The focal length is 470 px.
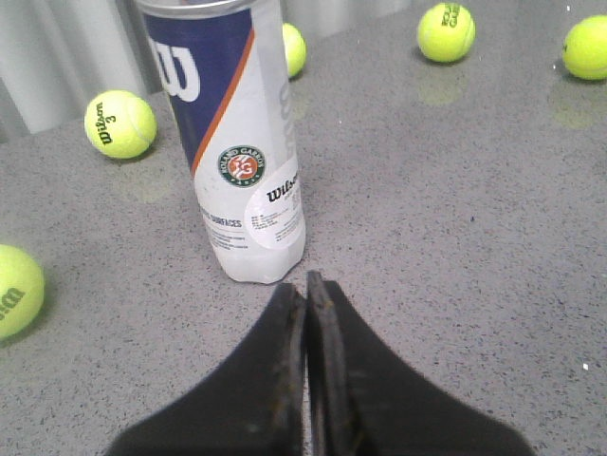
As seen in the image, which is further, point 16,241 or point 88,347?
point 16,241

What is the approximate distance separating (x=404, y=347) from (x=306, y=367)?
209mm

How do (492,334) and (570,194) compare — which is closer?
(492,334)

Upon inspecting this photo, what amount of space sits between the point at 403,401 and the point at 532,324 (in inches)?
11.30

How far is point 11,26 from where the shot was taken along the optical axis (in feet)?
1.550

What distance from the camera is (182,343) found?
31.9 centimetres

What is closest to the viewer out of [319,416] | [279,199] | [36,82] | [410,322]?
[319,416]

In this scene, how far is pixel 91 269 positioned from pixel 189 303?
0.309 ft

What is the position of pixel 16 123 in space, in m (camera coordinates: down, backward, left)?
(-0.095, -0.529, 0.322)

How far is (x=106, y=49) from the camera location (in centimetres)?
52.5

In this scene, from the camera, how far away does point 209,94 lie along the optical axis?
9.21 inches

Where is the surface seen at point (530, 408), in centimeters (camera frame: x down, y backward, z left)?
(11.4, -27.0, -13.0)

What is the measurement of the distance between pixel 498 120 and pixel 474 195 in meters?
0.123

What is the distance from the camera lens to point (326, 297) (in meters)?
0.101

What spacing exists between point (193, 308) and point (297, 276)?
78mm

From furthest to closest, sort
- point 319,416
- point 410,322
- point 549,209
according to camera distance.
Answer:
1. point 549,209
2. point 410,322
3. point 319,416

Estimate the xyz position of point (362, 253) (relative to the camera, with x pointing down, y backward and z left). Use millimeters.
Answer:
(34, -365, -46)

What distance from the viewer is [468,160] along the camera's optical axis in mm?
440

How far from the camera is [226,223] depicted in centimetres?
30.2

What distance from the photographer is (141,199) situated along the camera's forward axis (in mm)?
435

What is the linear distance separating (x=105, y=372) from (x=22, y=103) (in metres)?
0.354

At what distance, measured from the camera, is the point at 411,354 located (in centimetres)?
30.0

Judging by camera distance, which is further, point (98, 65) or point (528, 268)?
point (98, 65)
